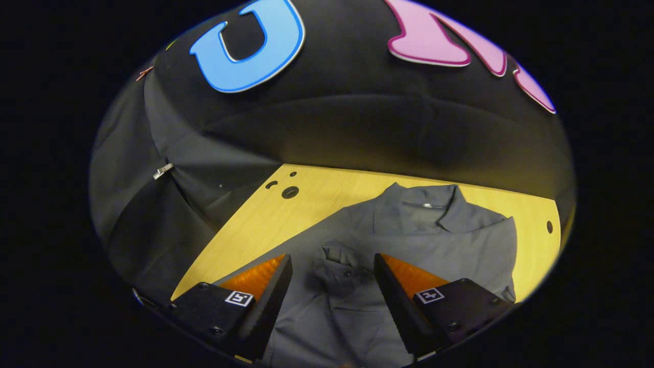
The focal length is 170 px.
Question: Camera-to-wooden table at pixel <317, 197> range in centimetres?
Answer: I'd estimate 44.5 cm.

Question: From where this photo was taken, how far away is the grey shirt at pixel <409, 245> in centimetres?
Answer: 25.7 cm.

Question: Let me know the depth of pixel <285, 114>. Measure in centimetres.
Answer: Estimated at 32.5 cm.

Question: Pixel <289, 112> or pixel <380, 82>, farther from camera?
Answer: Pixel <289, 112> lies farther out.

Question: Judging by depth only, is pixel <263, 73> nearer to the viewer than pixel <451, 164>?
Answer: Yes

Question: Find the distance between the wooden table at pixel <317, 197> and the grey shirt at pixel <409, 245>. Measure in centimetres.
Answer: About 27.5 cm, straight-line.

Question: is pixel <383, 249> behind pixel <333, 73> depth-wise
Answer: Yes

